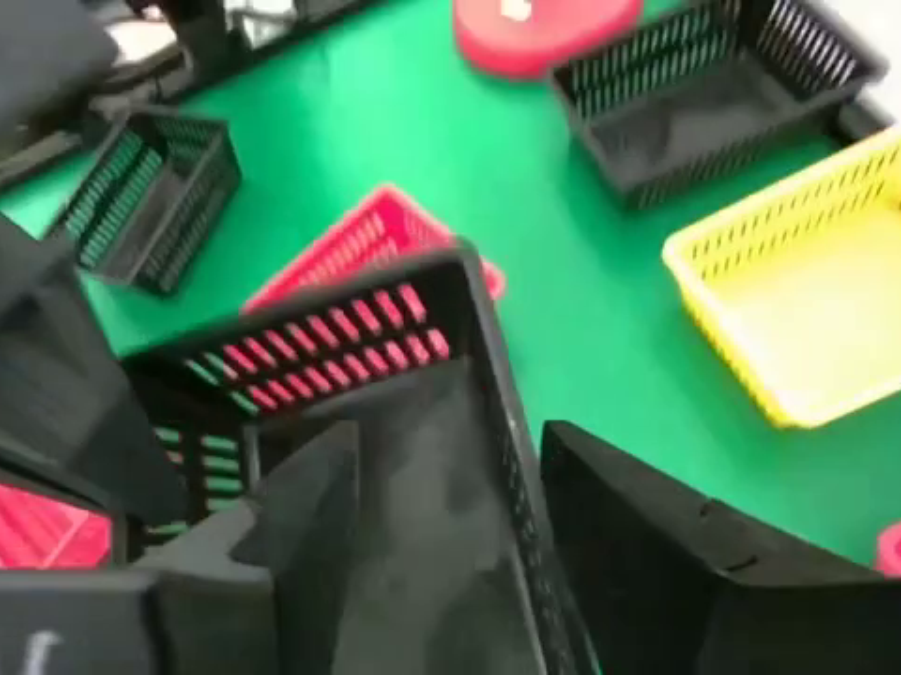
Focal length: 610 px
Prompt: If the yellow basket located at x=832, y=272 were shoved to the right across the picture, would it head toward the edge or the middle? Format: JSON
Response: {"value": "the edge"}

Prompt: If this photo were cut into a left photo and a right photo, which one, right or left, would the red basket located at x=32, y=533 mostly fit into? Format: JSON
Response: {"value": "left"}

